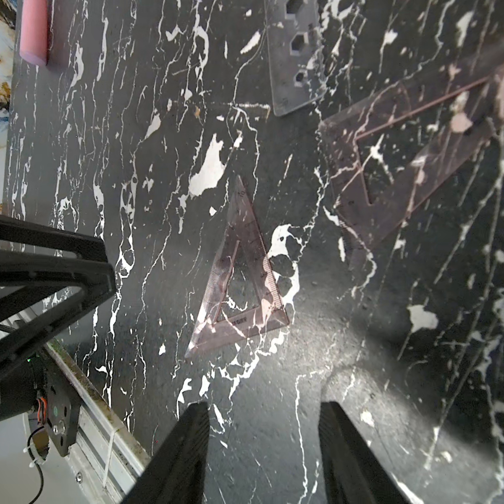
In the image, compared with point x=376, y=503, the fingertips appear higher.
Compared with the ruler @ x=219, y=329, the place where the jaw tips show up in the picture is lower.
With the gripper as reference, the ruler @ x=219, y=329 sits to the left.
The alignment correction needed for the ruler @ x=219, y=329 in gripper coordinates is 3.2 centimeters to the left and 3.6 centimeters down.
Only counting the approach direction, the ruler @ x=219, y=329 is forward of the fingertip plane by 8.2 centimeters.
